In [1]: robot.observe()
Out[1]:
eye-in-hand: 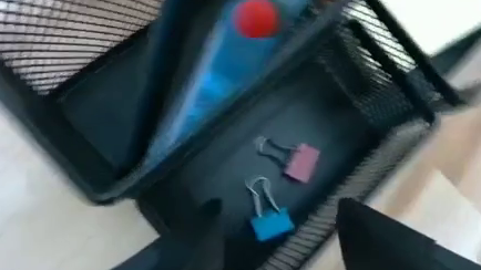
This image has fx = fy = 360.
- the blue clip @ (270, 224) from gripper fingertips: 4.3 centimetres
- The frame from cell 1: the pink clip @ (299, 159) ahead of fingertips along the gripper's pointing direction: 5.1 centimetres
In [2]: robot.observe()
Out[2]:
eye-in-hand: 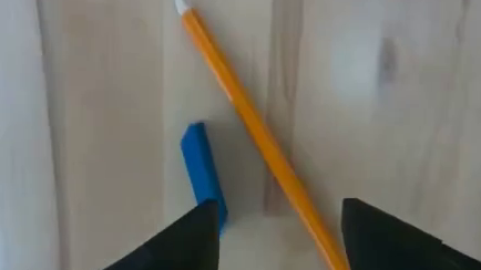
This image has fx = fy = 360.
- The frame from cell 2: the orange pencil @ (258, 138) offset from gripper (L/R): Left 0.6 centimetres
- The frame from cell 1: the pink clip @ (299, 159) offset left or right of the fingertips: Right 1.2 centimetres
